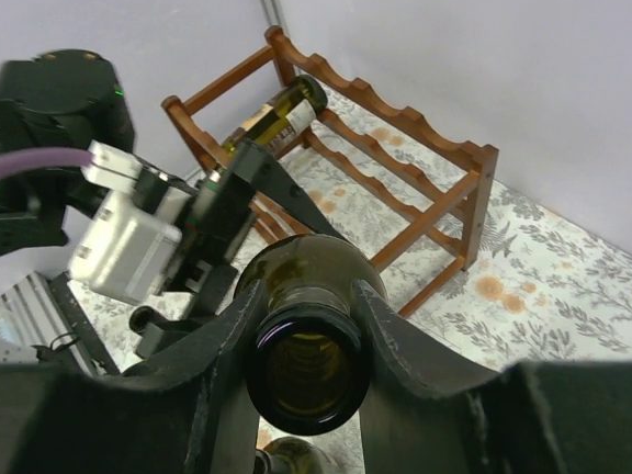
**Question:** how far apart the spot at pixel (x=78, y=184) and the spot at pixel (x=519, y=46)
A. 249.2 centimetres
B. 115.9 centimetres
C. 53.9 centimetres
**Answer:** C.

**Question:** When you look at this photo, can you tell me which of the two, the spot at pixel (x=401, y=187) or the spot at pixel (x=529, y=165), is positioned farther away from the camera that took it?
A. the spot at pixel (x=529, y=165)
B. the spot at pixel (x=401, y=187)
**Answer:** B.

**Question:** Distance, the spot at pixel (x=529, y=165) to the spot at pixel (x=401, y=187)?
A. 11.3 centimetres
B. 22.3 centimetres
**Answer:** B.

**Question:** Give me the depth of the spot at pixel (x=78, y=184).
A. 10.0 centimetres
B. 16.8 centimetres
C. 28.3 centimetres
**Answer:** C.

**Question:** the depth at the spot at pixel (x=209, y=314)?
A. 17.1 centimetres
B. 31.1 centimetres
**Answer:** B.

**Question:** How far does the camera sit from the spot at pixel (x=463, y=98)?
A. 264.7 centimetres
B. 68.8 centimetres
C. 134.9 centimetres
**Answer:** B.

